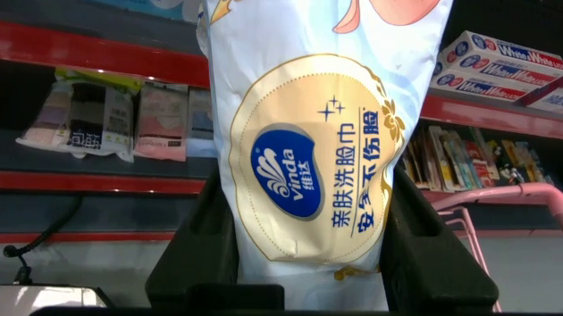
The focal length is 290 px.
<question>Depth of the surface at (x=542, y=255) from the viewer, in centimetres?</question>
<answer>The depth is 150.3 centimetres.</answer>
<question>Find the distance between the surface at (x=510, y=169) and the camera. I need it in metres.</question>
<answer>The depth is 1.130 metres.</answer>
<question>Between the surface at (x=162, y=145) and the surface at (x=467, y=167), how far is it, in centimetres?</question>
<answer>I'd say 99.3 centimetres.</answer>
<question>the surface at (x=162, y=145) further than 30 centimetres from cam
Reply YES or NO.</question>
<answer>YES</answer>
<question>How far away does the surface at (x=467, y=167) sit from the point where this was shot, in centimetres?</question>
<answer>It's about 101.5 centimetres away.</answer>
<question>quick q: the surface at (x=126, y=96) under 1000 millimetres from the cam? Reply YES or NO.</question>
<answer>YES</answer>
